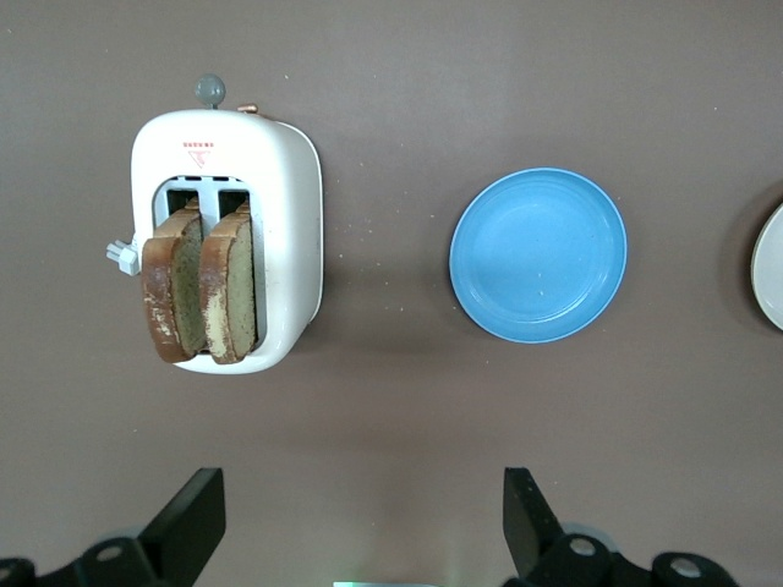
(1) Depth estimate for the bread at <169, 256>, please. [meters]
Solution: around 0.326 m
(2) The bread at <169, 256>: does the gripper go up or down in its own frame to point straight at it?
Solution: up
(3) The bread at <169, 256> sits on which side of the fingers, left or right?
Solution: left
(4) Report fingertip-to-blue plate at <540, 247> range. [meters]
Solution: around 0.438 m
